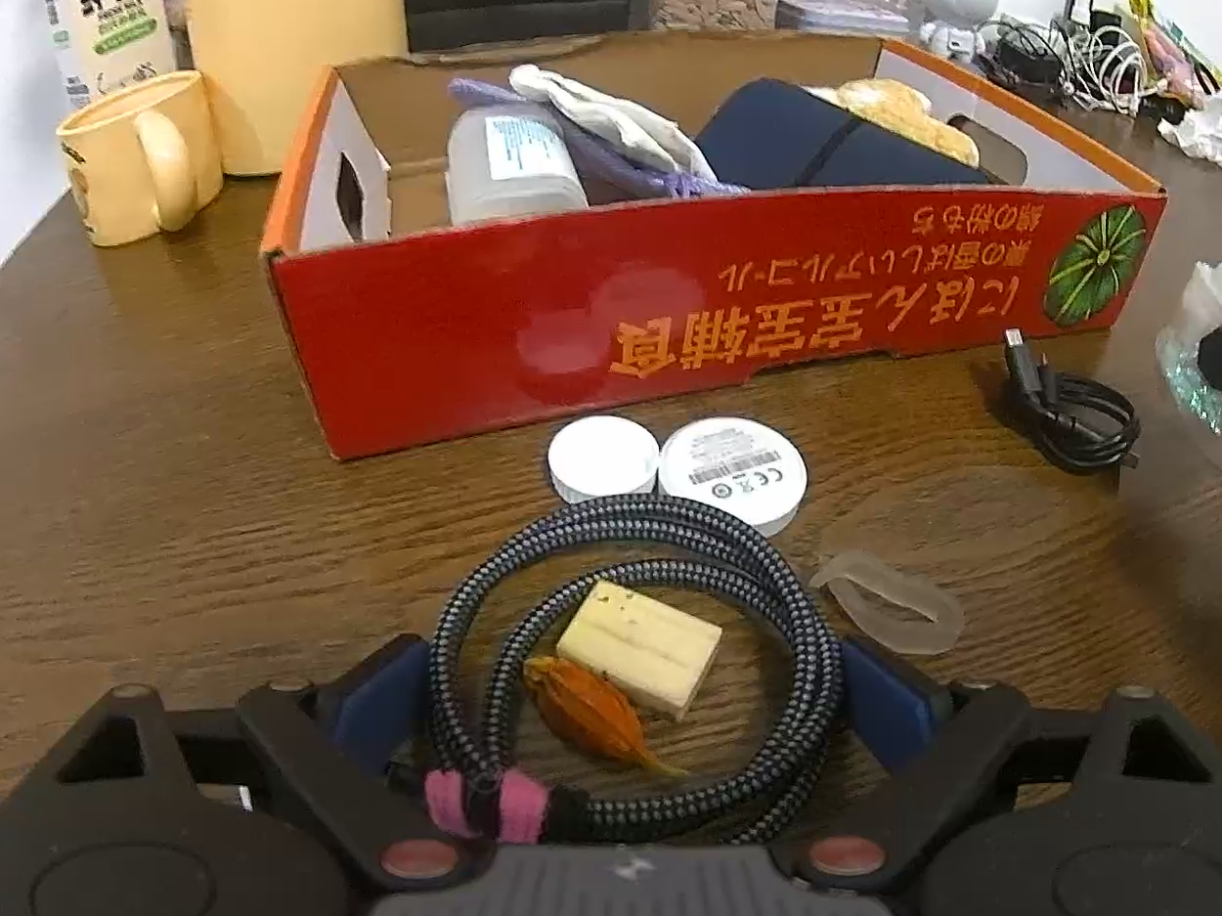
Question: To pan the camera from the pale yellow block near 643,655 toward the yellow mug, which way should it not turn, left or right?
Answer: Right

Question: Is `depth(the yellow mug) - depth(the pale yellow block near 643,655)` negative or positive?
Answer: Positive

Question: If a robot used the yellow mug's position as its estimate of where the orange dried husk is, which way would that estimate be off in the image, right or left?
Answer: Left

Question: To make 'the yellow mug is ___ the camera than the pale yellow block near 643,655' false, which would you put in the blank, closer to or farther from?
Answer: Closer to

